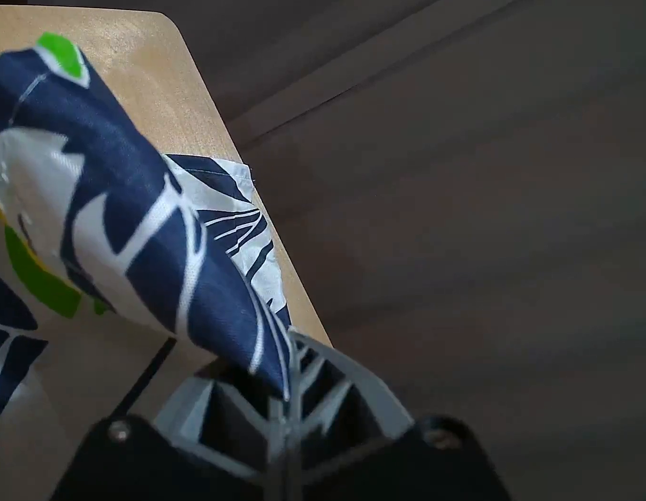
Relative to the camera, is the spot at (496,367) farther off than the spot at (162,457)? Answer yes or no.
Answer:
yes
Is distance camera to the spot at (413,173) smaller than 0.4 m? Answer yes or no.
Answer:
no
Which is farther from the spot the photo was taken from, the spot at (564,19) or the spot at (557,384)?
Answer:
the spot at (557,384)
